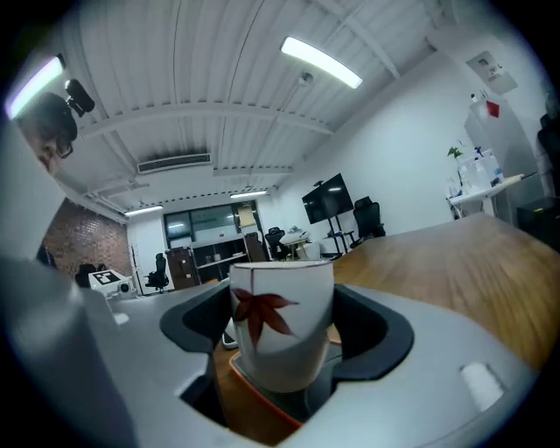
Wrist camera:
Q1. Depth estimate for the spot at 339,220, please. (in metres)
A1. 2.76 metres

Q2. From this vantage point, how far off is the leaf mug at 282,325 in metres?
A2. 0.07 metres

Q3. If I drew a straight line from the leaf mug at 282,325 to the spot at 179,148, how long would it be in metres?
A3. 3.09 metres

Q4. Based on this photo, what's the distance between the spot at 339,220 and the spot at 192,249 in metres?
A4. 2.75 metres

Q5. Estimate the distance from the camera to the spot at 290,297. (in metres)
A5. 0.08 metres

